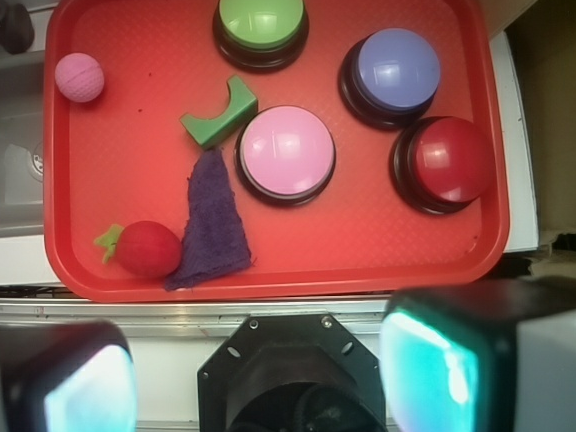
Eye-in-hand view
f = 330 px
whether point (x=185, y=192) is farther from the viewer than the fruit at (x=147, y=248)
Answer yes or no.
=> Yes.
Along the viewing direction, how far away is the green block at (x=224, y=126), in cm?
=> About 25.5 cm.
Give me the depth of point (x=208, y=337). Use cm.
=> About 26.8 cm.
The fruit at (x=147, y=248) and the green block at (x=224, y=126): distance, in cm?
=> About 11.0 cm.
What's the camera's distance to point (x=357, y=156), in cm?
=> About 29.2 cm.
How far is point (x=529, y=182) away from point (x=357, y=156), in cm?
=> About 16.2 cm.
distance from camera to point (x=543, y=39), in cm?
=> About 29.2 cm.
